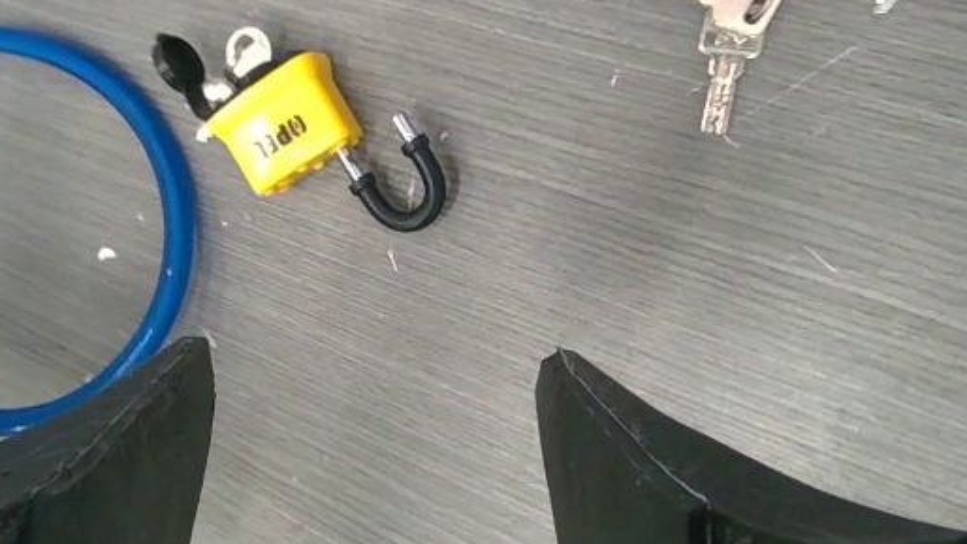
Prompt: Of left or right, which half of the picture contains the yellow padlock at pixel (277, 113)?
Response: left

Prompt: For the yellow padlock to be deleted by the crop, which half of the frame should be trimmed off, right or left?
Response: left

